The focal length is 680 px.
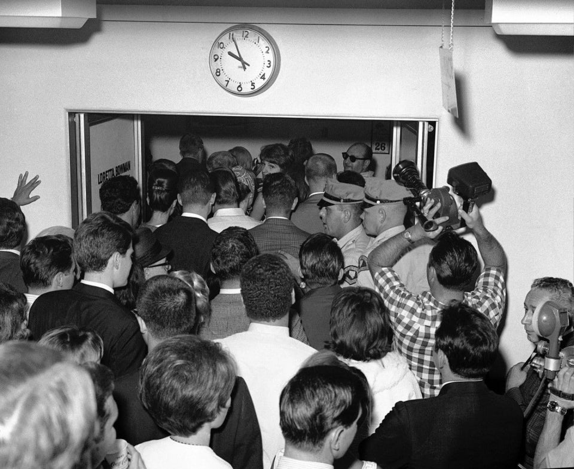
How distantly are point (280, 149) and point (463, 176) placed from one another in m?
2.49

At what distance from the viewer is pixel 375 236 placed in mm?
4230

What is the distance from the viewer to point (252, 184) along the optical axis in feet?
19.0

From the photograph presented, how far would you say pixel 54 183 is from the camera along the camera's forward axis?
4504 millimetres

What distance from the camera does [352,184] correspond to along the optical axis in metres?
4.56

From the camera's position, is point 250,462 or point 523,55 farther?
point 523,55

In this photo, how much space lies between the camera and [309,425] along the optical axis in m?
1.80

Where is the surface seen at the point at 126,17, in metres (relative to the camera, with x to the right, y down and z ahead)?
(-1.00, -1.35, 4.21)

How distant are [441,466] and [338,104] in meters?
2.57

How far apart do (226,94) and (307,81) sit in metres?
0.51

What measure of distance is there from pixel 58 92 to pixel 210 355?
2.94 metres

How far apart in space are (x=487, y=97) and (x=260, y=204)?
227cm

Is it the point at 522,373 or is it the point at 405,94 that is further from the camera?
the point at 405,94

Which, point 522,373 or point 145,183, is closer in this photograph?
point 522,373

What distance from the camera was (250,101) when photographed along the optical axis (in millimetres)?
4246

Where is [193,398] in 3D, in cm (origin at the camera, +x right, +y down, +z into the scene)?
(-27, 47, 194)

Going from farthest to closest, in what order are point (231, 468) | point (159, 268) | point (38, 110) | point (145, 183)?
1. point (145, 183)
2. point (38, 110)
3. point (159, 268)
4. point (231, 468)

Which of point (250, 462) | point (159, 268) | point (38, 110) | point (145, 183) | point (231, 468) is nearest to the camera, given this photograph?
point (231, 468)

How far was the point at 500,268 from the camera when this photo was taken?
3348mm

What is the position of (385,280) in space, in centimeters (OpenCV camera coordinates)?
(45, 21, 313)

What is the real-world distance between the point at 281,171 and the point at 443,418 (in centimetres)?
399

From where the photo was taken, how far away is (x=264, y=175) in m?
5.77

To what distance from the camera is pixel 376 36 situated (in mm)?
4109
